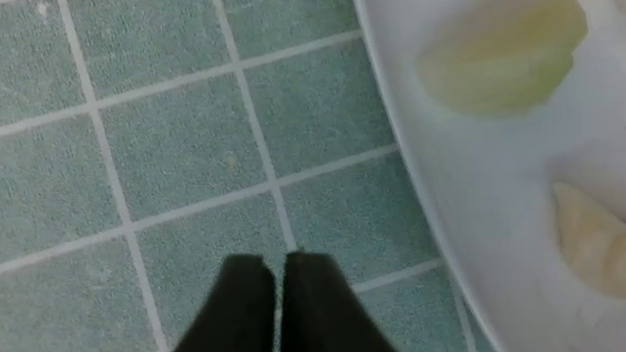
How long is the pale green dumpling near column 493, row 67 at its longest point in cm? No need to be exact.

6 cm

need width of the pale green dumpling near column 493, row 67
In cm, please. No need to be exact.

3 cm

Depth reading at the pale green dumpling near column 493, row 67 in cm? No need to be exact.

30 cm

